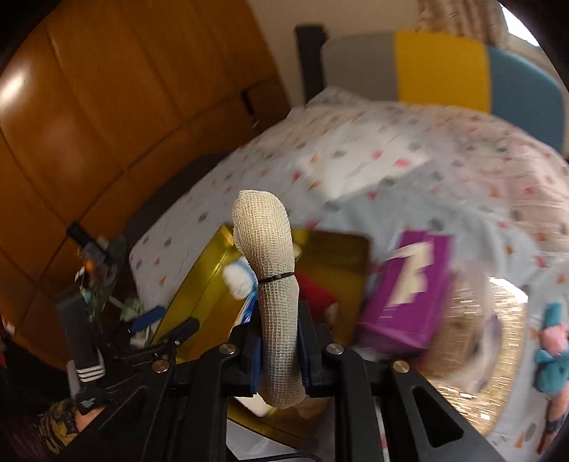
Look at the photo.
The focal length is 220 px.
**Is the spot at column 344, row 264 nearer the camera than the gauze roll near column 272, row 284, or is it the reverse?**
gauze roll near column 272, row 284

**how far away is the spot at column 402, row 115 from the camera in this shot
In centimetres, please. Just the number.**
56.9

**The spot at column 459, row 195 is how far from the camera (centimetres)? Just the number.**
33.6

